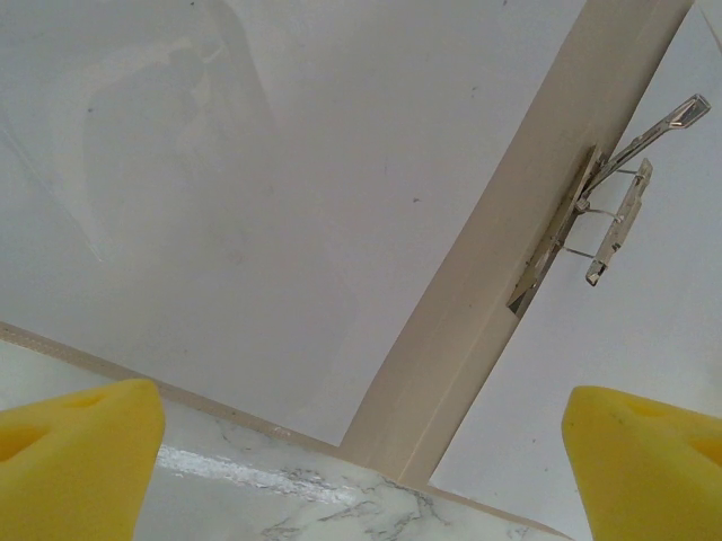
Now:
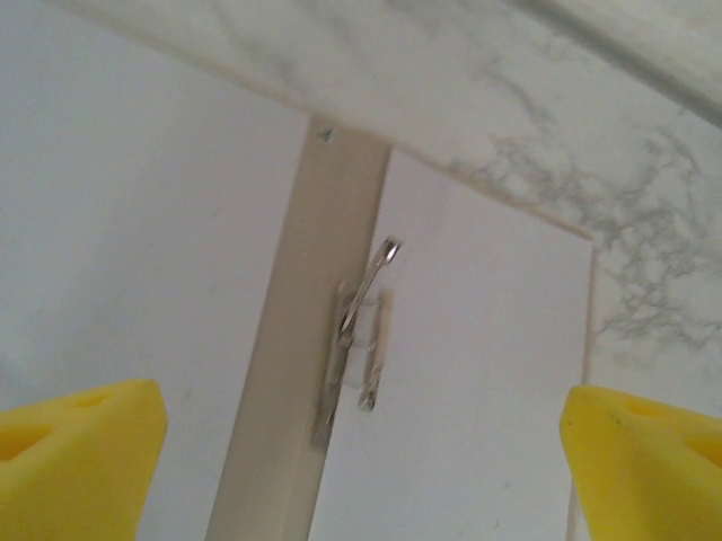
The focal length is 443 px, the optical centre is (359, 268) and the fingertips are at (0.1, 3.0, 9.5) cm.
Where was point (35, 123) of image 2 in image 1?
out of view
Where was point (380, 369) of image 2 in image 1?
[619, 245]
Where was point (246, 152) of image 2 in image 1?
out of view
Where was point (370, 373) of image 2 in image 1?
[608, 247]
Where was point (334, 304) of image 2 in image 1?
[586, 160]
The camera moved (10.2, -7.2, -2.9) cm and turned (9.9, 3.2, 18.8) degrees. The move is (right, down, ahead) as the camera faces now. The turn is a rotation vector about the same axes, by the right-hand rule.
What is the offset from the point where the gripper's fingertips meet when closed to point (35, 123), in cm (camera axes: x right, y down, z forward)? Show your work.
In image 1: out of view, so can't triangulate
Depth ≈ 21.8 cm
Right of the camera ≈ -16.2 cm
Down from the camera ≈ -7.2 cm
Offset = (right, down, depth) − fingertips = (-16.2, -7.2, 21.8) − (0.1, 3.0, 9.5) = (-16.3, -10.2, 12.3) cm
Between the fingers? no
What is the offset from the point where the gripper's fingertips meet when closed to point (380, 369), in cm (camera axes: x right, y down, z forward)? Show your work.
In image 1: (619, 245)
Lens distortion: small
Corrected for the turn = (619, 245) rotated by (-9.9, -3.2, -18.8) degrees = (577, 244)
Shift in x = 577 − 380 = 197 px
Pixels from centre = 577 − 359 = 218 px
Depth = (focal length × move right − pixels from centre × move ahead) ÷ shift = (443 × 10.2 − 218 × (-2.9)) ÷ 197 = (4518.6 − (-632.2)) ÷ 197 = 5150.8 ÷ 197 = 26.1 cm
Right of the camera = (x − centre x) × depth ÷ focal length = (380 − 359) × 26.1 ÷ 443 = 1.2 cm
Down from the camera = (y − centre y) × depth ÷ focal length = (369 − 268) × 26.1 ÷ 443 = 6.0 cm
Offset = (right, down, depth) − fingertips = (1.2, 6.0, 26.1) − (0.1, 3.0, 9.5) = (1.1, 3.0, 16.6) cm
Between the fingers? no
